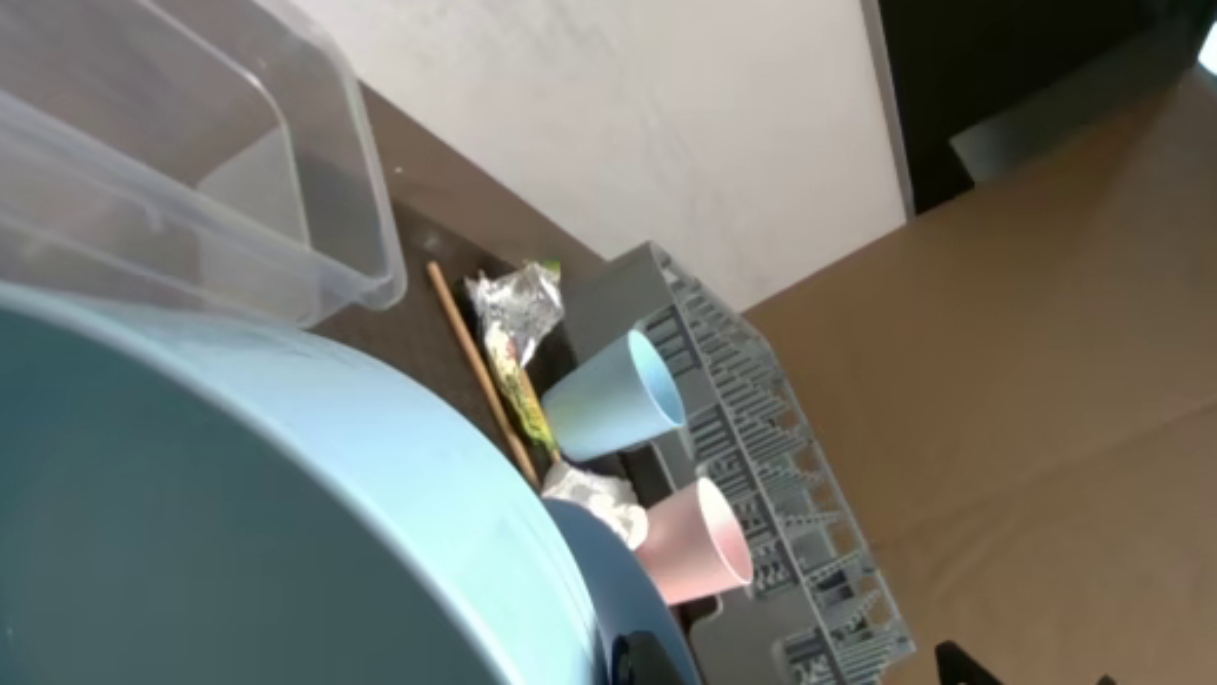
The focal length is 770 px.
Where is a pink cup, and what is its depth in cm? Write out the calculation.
Pixel: (695, 552)
Endpoints: (667, 499), (713, 591)
Span in pixels = sqrt((713 - 667)**2 + (591 - 499)**2) = 103 px
True span ~ 6.6 cm
Depth = focal length * true span / span in pixels = 770 * 6.6 / 103 = 49.3 cm
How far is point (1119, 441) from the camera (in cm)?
98.9
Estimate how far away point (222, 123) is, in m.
0.307
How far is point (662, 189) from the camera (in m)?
0.830
